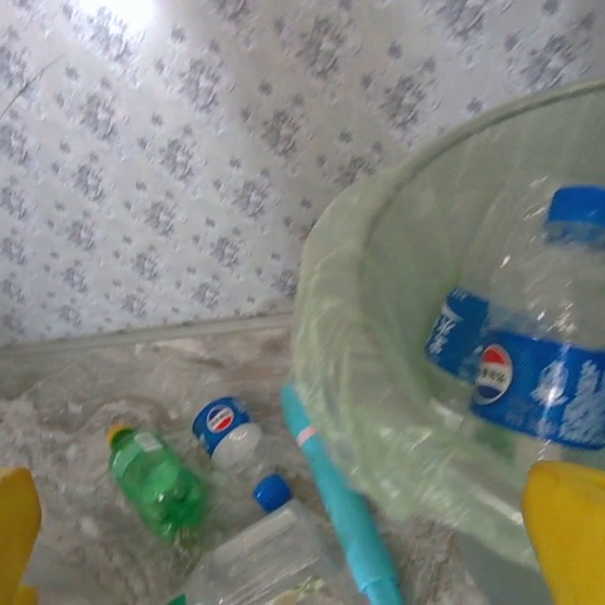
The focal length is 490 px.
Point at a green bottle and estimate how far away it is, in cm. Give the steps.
Location: (167, 494)
Endpoints: (130, 500), (177, 455)
Size in pixels = sqrt((177 - 130)^2 + (500 - 455)^2) = 65 px
Real size ≈ 5.8 cm
Depth = focal length * real size / size in pixels = 490 * 5.8 / 65 = 43.7 cm
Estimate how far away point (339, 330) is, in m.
0.192
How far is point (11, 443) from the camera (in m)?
0.640
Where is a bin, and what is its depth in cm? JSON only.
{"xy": [385, 248], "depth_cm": 24.8}
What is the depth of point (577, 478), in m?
0.081
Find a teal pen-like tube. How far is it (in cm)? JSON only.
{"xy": [371, 566], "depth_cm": 37.0}
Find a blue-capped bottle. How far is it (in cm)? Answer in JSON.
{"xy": [565, 295], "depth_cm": 21.2}
